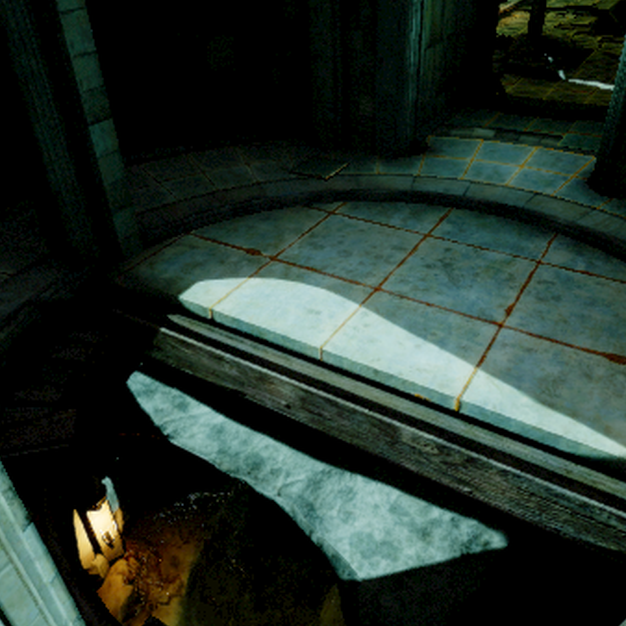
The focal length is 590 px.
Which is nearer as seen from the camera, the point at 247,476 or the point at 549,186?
the point at 247,476

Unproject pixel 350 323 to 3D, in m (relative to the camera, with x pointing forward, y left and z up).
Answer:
(7.01, -0.45, -0.12)

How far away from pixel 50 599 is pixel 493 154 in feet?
33.5

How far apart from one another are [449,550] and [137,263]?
5461 mm

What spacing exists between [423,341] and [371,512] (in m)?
2.09

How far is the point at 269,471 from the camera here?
7712 mm

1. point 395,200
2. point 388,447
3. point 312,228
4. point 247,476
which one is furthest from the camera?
point 395,200

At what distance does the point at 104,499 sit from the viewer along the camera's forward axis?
13.1m

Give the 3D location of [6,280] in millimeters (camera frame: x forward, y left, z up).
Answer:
(8016, 4131, 441)

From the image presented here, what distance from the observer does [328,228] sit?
896 centimetres

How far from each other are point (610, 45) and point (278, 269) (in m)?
22.7

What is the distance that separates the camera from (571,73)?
2090cm

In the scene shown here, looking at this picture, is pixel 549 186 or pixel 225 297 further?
pixel 549 186

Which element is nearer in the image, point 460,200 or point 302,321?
point 302,321

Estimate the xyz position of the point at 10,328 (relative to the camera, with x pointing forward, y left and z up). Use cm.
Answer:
(699, 356, -18)

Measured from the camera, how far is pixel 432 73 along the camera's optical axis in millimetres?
11595

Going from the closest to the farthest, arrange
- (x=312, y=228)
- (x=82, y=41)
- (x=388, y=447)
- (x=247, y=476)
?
(x=388, y=447)
(x=82, y=41)
(x=247, y=476)
(x=312, y=228)

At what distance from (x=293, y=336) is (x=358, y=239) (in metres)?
2.40

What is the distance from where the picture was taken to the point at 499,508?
576 centimetres

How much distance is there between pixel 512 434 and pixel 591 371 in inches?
47.4

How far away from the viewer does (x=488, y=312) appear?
279 inches

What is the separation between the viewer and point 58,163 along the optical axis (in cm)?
734

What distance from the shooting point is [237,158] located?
37.1ft
